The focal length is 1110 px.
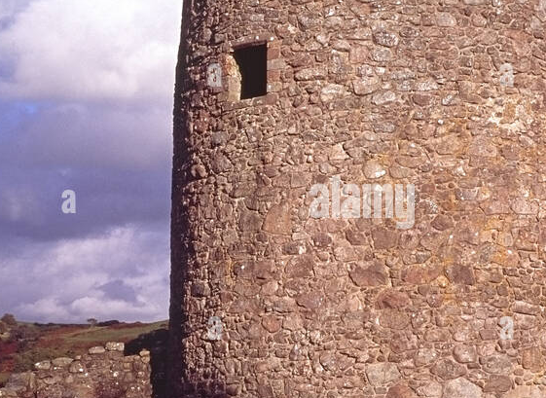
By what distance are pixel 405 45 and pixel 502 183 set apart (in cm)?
227

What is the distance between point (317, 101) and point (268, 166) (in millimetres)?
1122

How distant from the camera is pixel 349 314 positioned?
1446 cm

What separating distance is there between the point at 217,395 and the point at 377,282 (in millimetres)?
2791

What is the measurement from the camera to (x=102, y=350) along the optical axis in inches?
684

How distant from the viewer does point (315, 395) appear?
1442 centimetres

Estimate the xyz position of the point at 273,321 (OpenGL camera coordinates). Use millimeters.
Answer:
(14, -1647, -14856)

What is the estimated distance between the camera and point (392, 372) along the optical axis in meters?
14.2

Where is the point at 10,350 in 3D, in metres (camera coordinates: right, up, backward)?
(-9.15, -5.32, -39.35)

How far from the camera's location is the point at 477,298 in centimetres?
1436

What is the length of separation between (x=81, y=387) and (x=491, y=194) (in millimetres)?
6923

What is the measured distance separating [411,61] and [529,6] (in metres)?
1.99

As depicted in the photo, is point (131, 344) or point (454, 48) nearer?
point (454, 48)

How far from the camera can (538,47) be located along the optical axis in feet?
50.0

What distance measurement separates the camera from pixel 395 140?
14637 mm

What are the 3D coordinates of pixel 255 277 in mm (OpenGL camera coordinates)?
(-236, -1074, -15113)

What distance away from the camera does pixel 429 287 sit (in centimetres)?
1436

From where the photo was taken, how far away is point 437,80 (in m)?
14.8

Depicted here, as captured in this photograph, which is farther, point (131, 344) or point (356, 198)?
point (131, 344)

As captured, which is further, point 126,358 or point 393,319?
point 126,358

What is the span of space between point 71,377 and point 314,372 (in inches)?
174
